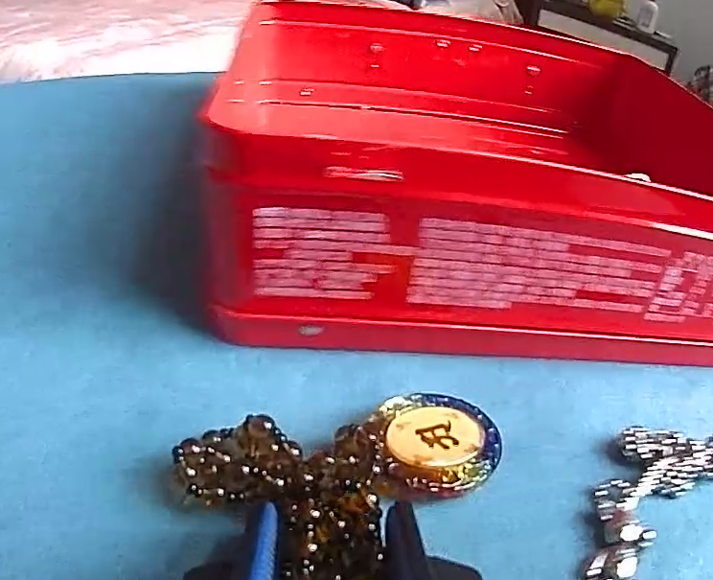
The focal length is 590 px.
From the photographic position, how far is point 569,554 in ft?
0.427

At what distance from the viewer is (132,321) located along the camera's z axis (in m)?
0.180

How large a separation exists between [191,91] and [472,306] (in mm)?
283

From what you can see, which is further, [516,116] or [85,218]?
[516,116]

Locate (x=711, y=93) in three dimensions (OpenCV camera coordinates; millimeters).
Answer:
(1235, -733, 1722)

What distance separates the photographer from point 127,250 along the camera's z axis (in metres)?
0.212

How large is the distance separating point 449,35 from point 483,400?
0.831 feet

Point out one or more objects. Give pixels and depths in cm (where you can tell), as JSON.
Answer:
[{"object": "brown bead necklace", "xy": [321, 516]}, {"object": "silver chain", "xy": [626, 533]}, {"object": "round gold pendant", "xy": [438, 439], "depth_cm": 14.6}, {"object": "open red tin", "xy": [510, 229], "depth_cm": 15.8}]

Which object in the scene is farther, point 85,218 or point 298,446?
point 85,218

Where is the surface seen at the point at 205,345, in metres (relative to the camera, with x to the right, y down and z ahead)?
(-0.046, 0.016, 0.175)

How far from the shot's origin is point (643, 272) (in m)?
0.170

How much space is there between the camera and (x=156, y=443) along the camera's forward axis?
5.64 inches

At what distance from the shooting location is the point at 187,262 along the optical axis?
0.210m

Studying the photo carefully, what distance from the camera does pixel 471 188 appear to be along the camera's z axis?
5.90 inches

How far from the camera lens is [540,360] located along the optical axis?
18.9 centimetres

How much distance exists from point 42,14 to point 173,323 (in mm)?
969

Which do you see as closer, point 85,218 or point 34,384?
point 34,384

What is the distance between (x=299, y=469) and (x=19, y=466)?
7.5cm
